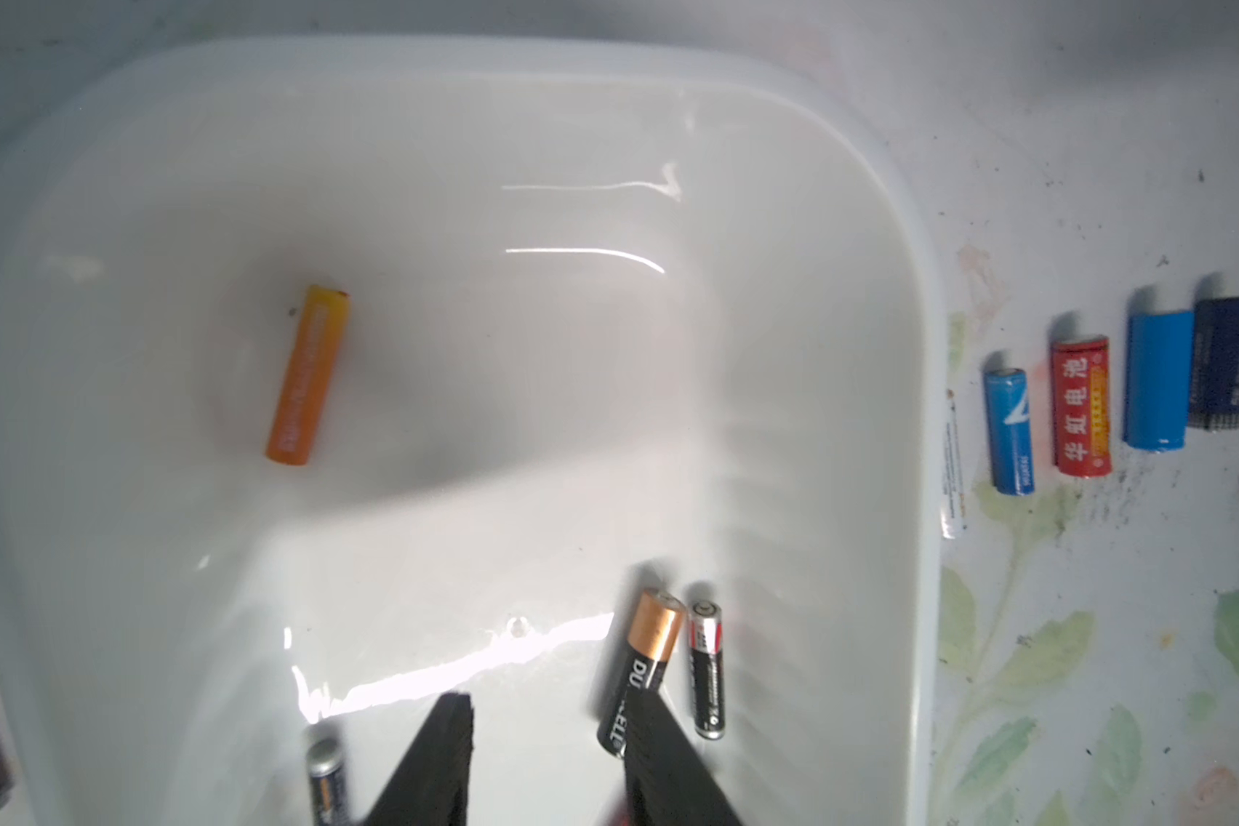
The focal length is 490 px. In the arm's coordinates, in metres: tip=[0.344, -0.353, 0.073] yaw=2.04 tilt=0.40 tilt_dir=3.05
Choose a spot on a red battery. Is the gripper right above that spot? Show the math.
Red battery: pixel (1079, 358)
Spot straight below the gripper: (510, 573)
Offset right in the image ≈ 0.202 m
Offset up in the image ≈ 0.058 m
Image right, in the arm's axes = (cos(yaw), sin(yaw)) = (cos(2.04), sin(2.04)) = (-0.452, 0.892)
Image up, in the arm's axes = (-sin(yaw), cos(yaw)) = (-0.892, -0.452)
Move = offset right × image right + offset up × image up = 0.202 × (-0.452, 0.892) + 0.058 × (-0.892, -0.452) = (-0.143, 0.154) m
Target = tip + move = (0.344, -0.353) + (-0.143, 0.154) = (0.201, -0.199) m
Distance to move = √((-0.143)² + 0.154²) = 0.210 m
Lined up (within 0.02 m)? 0.210 ≥ 0.02, so no
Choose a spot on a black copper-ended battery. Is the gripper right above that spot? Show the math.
Black copper-ended battery: pixel (657, 624)
Spot straight below the gripper: (510, 573)
Offset right in the image ≈ 0.046 m
Offset up in the image ≈ -0.018 m
Image right, in the arm's axes = (cos(yaw), sin(yaw)) = (cos(2.04), sin(2.04)) = (-0.452, 0.892)
Image up, in the arm's axes = (-sin(yaw), cos(yaw)) = (-0.892, -0.452)
Move = offset right × image right + offset up × image up = 0.046 × (-0.452, 0.892) + (-0.018) × (-0.892, -0.452) = (-0.005, 0.049) m
Target = tip + move = (0.344, -0.353) + (-0.005, 0.049) = (0.339, -0.304) m
Distance to move = √((-0.005)² + 0.049²) = 0.049 m
Lined up (within 0.02 m)? 0.049 ≥ 0.02, so no
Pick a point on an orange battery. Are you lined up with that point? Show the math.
Orange battery: pixel (327, 303)
Spot straight below the gripper: (510, 573)
Offset right in the image ≈ -0.046 m
Offset up in the image ≈ 0.074 m
Image right, in the arm's axes = (cos(yaw), sin(yaw)) = (cos(2.04), sin(2.04)) = (-0.452, 0.892)
Image up, in the arm's axes = (-sin(yaw), cos(yaw)) = (-0.892, -0.452)
Move = offset right × image right + offset up × image up = -0.046 × (-0.452, 0.892) + 0.074 × (-0.892, -0.452) = (-0.045, -0.074) m
Target = tip + move = (0.344, -0.353) + (-0.045, -0.074) = (0.299, -0.427) m
Distance to move = √((-0.045)² + (-0.074)²) = 0.087 m
Lined up (within 0.02 m)? 0.087 ≥ 0.02, so no
